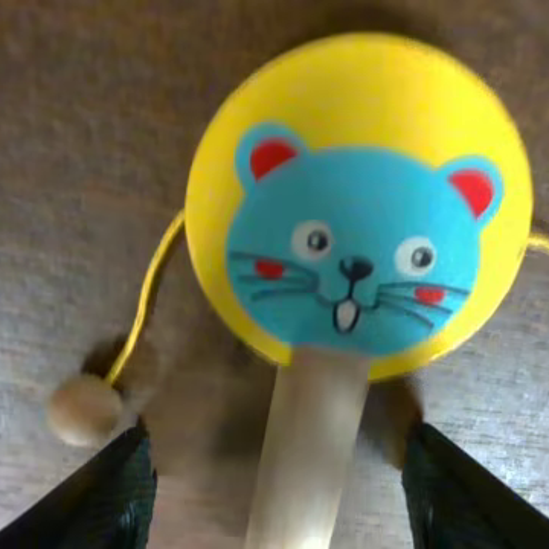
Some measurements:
The estimated width of the round yellow disc at column 362, row 188 is 5 cm.
From the viewpoint of this photo, the round yellow disc at column 362, row 188 is 7 cm away.
The camera depth at the wooden handle at column 321, row 386 is 8 cm.
The wooden handle at column 321, row 386 lies at a distance from the round yellow disc at column 362, row 188 of about 3 cm.
